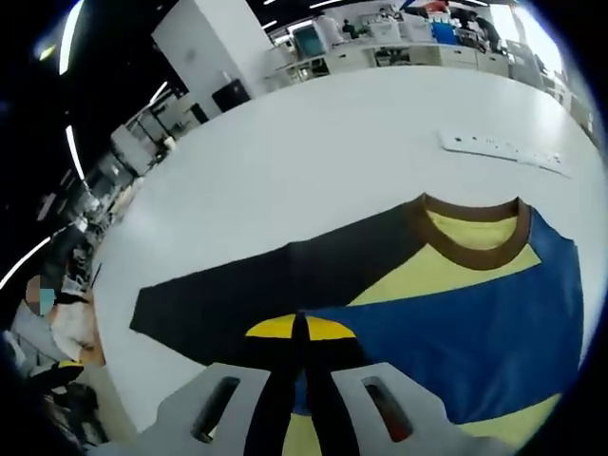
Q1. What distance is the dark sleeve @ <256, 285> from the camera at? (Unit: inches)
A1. 7.7

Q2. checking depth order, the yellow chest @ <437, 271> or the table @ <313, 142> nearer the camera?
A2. yellow chest

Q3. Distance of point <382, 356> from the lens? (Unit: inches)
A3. 4.4

